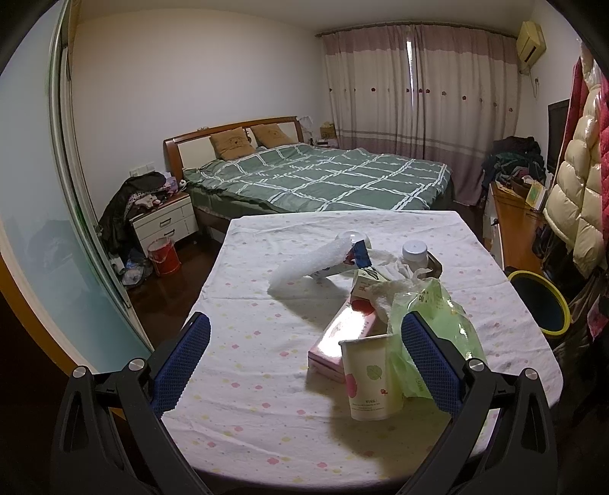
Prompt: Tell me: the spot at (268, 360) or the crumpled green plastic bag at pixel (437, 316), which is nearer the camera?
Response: crumpled green plastic bag at pixel (437, 316)

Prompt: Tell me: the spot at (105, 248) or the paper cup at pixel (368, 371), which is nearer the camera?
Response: paper cup at pixel (368, 371)

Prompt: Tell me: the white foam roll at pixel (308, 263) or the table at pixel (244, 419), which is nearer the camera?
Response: table

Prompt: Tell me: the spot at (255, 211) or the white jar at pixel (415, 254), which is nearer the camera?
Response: white jar at pixel (415, 254)

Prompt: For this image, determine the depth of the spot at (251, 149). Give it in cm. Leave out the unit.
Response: 236.4

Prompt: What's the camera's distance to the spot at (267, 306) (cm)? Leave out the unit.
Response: 37.3

